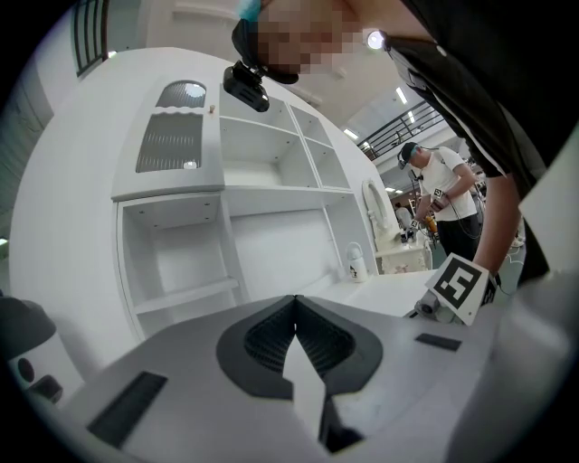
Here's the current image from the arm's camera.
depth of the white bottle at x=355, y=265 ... 69.1 cm
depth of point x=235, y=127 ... 45.7 cm
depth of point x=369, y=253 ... 74.1 cm
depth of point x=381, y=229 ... 139.9 cm
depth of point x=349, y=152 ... 164.6 cm
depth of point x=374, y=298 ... 49.5 cm
